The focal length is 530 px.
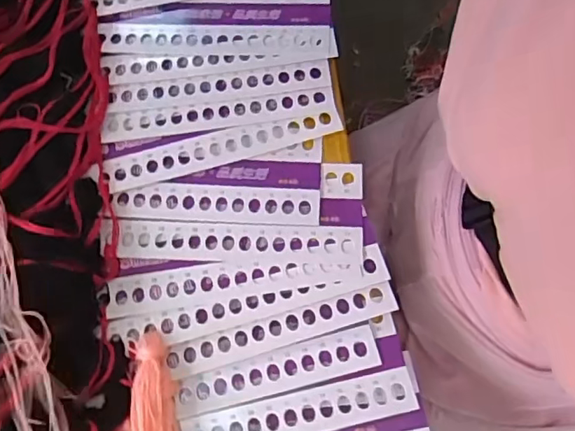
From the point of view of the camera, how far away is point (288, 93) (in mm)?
450

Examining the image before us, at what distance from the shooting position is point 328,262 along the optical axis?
16.28 inches

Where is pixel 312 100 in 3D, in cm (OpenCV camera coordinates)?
(2.1, -9.7, 44.9)

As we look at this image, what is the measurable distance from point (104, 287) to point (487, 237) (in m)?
0.289

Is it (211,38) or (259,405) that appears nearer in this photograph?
(259,405)

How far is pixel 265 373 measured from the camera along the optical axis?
1.305 feet

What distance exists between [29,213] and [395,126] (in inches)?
14.17

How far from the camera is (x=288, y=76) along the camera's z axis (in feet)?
1.487

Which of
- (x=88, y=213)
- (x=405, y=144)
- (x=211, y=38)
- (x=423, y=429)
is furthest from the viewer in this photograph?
(x=405, y=144)

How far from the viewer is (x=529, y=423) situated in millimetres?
459

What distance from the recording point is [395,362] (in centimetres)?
39.8

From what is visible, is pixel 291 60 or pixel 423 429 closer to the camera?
pixel 423 429

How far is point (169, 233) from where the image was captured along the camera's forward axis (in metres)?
0.426

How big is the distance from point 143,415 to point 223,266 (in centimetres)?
12.1

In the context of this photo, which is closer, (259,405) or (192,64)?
(259,405)

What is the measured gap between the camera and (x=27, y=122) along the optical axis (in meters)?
0.421

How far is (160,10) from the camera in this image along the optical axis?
1.557 ft

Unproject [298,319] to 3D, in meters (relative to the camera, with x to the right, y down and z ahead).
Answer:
(0.008, 0.079, 0.405)

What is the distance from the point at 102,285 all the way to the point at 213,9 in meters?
0.260

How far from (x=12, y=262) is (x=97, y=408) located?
123mm

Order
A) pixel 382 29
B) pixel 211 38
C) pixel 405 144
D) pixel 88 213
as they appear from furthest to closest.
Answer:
pixel 382 29
pixel 405 144
pixel 211 38
pixel 88 213

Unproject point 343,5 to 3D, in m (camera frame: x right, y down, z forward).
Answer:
(0.126, -0.475, 1.201)

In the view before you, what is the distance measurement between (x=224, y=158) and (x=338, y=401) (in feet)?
0.689
